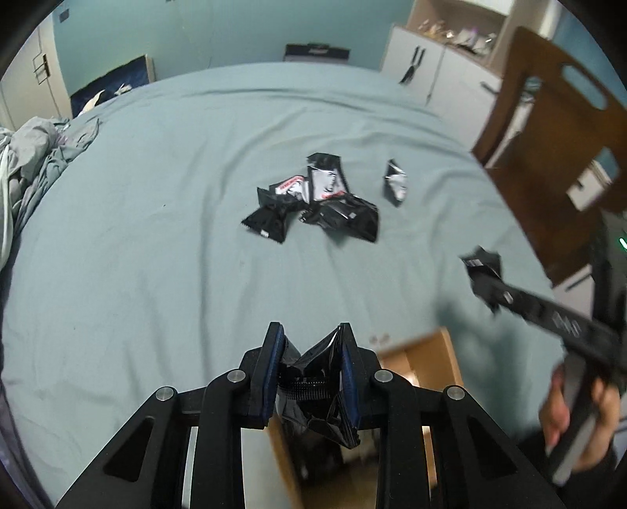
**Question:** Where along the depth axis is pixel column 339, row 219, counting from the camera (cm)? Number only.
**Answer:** 28.9

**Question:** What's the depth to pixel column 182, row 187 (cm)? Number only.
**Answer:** 31.9

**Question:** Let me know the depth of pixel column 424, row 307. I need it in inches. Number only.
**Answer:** 11.2

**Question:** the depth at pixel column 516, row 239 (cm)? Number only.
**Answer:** 37.7

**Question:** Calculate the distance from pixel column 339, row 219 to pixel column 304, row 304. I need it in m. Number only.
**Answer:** 0.110

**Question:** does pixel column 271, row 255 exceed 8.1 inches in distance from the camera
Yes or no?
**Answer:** Yes.

